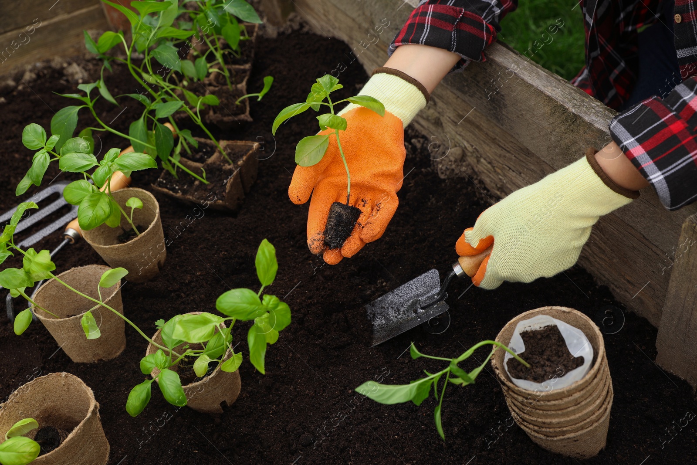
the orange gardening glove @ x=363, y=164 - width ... 9.7 cm.
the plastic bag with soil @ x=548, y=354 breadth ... 7.5 cm.
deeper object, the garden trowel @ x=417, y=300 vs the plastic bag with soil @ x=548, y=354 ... The garden trowel.
